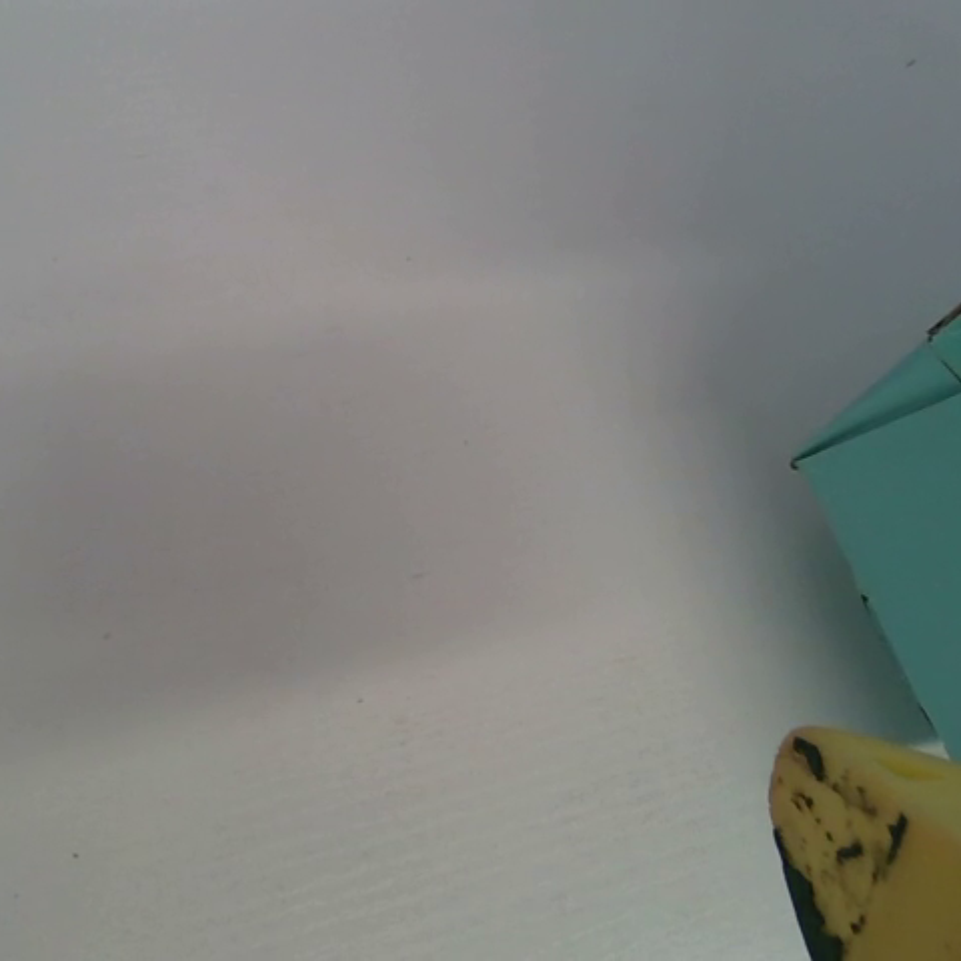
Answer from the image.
**teleop check: sideways distance from claw to the paper box located at (935,539)? Reply in plain English.**
Relative to the jaws, the side-to-side position of the paper box located at (935,539) is 12.4 centimeters to the right.

**If the end effector travels 20 centimeters straight along where it's pointed, does it stop short of the paper box located at (935,539)? (yes/no)**
no

